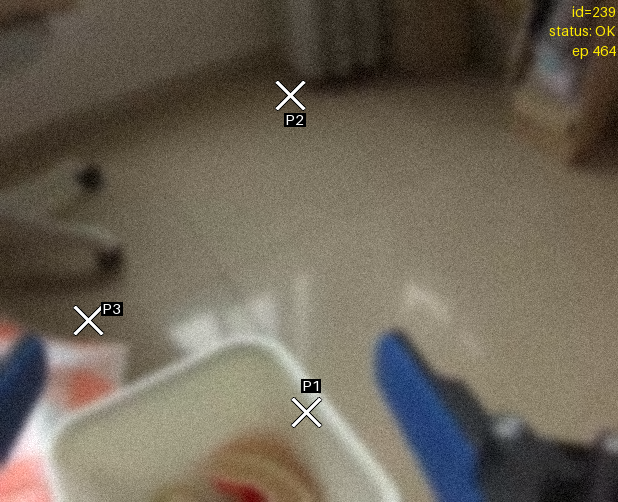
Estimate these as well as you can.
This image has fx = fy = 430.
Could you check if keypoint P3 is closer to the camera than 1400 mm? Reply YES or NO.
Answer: YES.
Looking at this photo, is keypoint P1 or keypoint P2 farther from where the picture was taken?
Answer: Keypoint P2.
